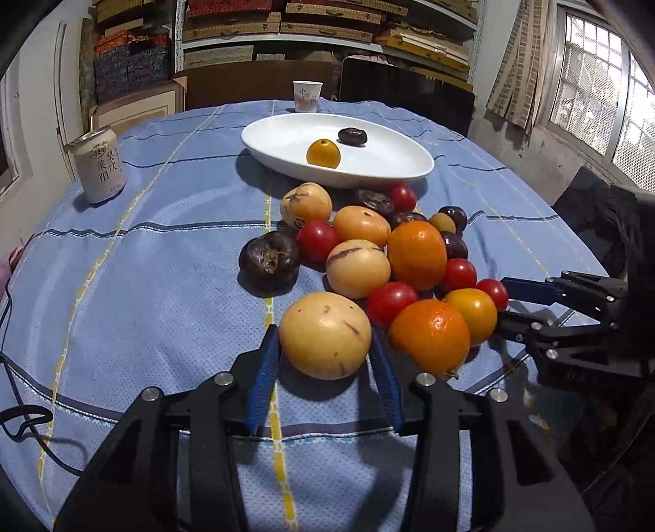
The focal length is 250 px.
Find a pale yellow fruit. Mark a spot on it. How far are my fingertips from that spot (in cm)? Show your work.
Where the fingertips would meet: pixel (323, 335), depth ~ 13.1 cm
Pale yellow fruit: pixel (326, 334), depth ~ 9.9 cm
Ahead = object depth - fingertip depth = 9.9 - 13.1 = -3.2 cm
Right of the fingertips ~ 0.1 cm
Down from the fingertips ~ -0.9 cm
Straight-line distance = sqrt(ahead**2 + right**2 + down**2) = sqrt((-3.2)**2 + 0.1**2 + (-0.9)**2) = 3.3 cm
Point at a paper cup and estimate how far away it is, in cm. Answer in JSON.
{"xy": [307, 95], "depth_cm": 49.4}
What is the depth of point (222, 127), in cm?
41.5
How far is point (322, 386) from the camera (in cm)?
11.9
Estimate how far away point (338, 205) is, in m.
0.240
